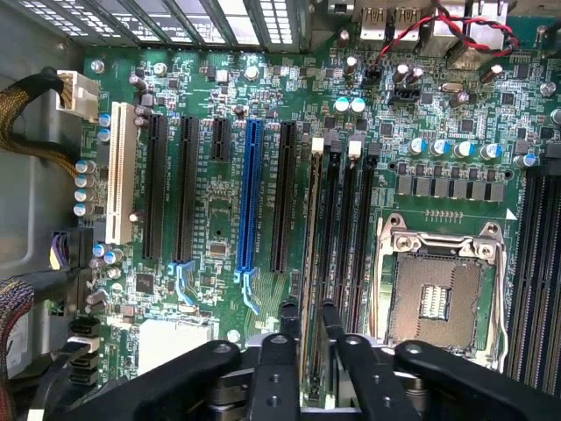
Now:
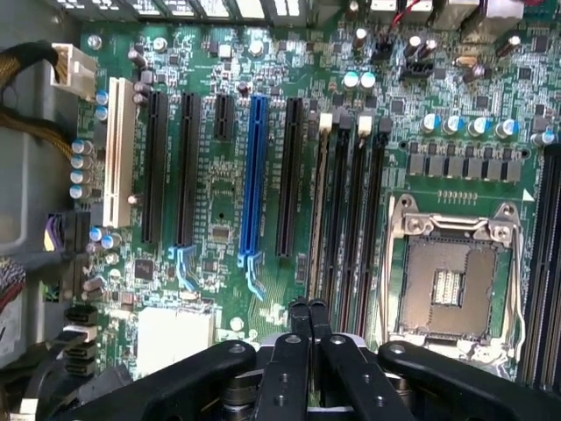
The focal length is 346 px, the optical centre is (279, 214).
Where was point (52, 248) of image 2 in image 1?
[57, 267]
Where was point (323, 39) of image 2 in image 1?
[315, 64]
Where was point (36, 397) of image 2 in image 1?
[42, 407]
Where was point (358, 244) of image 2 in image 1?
[349, 260]
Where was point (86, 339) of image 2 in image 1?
[89, 350]
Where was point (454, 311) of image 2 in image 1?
[441, 325]
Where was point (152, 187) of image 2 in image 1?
[153, 205]
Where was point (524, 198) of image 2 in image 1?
[507, 217]
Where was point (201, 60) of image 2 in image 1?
[199, 84]
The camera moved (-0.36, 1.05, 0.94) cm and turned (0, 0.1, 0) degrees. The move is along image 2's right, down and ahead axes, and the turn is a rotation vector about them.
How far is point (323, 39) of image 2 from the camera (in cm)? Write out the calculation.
Match in image 1: (315, 64)
Lens distortion: small
Without the rotation = (315, 64) rotated by (0, -0.1, 0) degrees = (314, 64)
Shift in y = 64 - 39 = 25 px
Pixels from centre = 64 - 214 = -150 px
Depth = (focal length * move down - pixels from centre * move ahead) / shift = (346 * 1.05 - (-150) * 0.94) / 25 = (363.3 - (-141)) / 25 = 504.3 / 25 = 20.2 cm
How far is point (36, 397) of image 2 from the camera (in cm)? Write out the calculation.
Match in image 1: (42, 407)
Lens distortion: small
Without the rotation = (42, 407) rotated by (0, -0.1, 0) degrees = (41, 407)
Shift in y = 407 - 397 = 10 px
Pixels from centre = 407 - 214 = 193 px
Depth = (focal length * move down - pixels from centre * move ahead) / shift = (346 * 1.05 - 193 * 0.94) / 10 = (363.3 - 181.42) / 10 = 181.88 / 10 = 18.2 cm
